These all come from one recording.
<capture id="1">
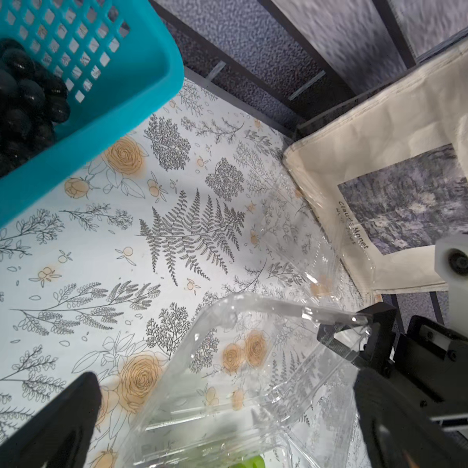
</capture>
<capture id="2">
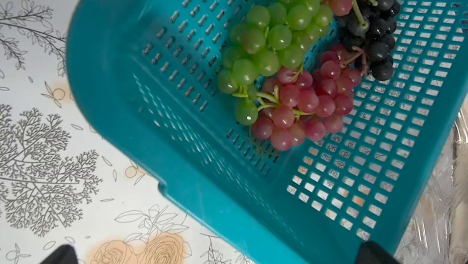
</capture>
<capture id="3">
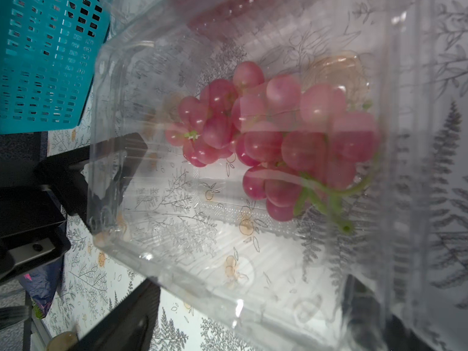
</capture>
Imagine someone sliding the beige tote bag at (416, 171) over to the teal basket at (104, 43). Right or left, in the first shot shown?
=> left
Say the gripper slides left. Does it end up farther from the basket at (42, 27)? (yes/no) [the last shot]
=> no
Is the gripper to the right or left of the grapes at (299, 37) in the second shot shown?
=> left
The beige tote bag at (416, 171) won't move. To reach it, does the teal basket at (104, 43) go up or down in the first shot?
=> down
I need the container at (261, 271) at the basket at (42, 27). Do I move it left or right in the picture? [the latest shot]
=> left
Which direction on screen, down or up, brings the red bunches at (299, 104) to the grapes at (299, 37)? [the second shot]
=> up
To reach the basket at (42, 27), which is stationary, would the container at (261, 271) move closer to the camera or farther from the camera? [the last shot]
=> farther
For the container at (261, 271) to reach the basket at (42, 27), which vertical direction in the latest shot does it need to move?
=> up
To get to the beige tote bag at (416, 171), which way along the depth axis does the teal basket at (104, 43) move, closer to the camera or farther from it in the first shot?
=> farther
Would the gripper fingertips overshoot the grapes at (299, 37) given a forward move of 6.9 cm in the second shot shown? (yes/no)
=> no
